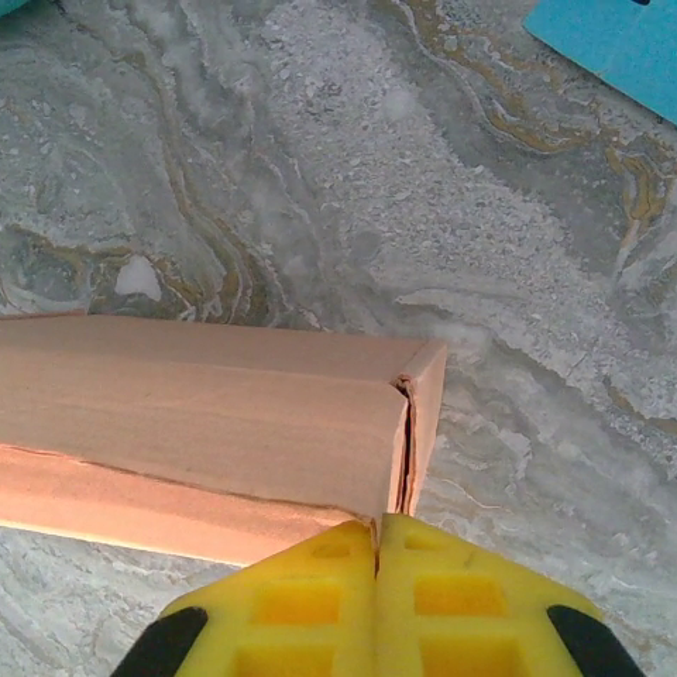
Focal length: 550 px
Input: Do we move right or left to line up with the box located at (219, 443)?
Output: Left
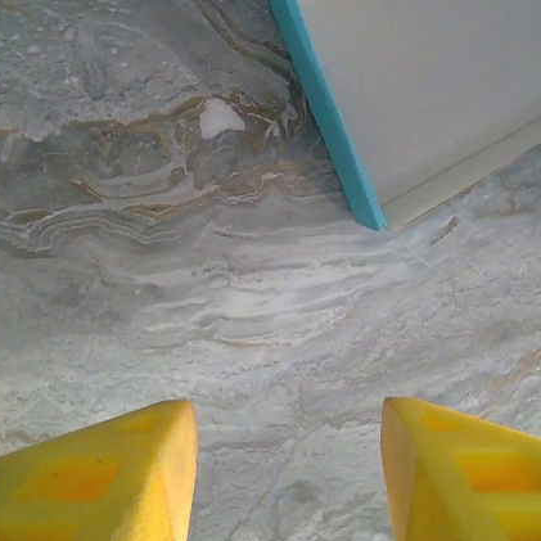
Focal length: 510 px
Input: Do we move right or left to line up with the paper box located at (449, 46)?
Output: Right
